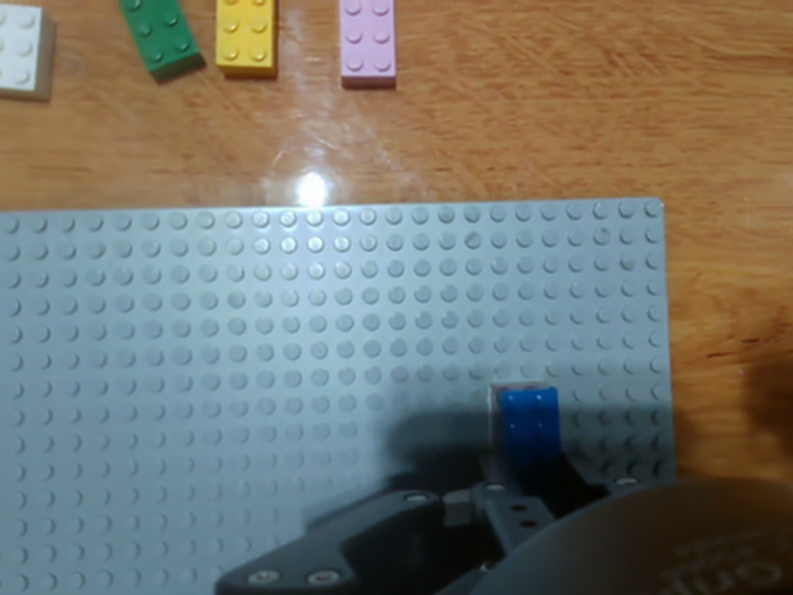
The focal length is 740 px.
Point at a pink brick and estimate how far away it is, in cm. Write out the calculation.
Position in the image: (369, 40)
Endpoints: (341, 43), (394, 43)
Size in the image = 394 − 341 = 53 px
Actual size ≈ 1.5 cm
Depth = focal length × actual size ÷ size in the image = 740 × 1.5 ÷ 53 = 20.9 cm
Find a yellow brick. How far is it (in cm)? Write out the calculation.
Position in the image: (246, 38)
Endpoints: (215, 39), (276, 39)
Size in the image = 276 − 215 = 61 px
Actual size ≈ 1.8 cm
Depth = focal length × actual size ÷ size in the image = 740 × 1.8 ÷ 61 = 21.8 cm
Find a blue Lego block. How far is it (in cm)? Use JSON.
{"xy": [531, 425], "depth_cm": 21.7}
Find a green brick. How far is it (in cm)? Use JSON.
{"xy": [161, 38], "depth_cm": 21.6}
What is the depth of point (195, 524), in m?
0.22
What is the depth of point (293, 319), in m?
0.22
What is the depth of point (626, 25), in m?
0.23
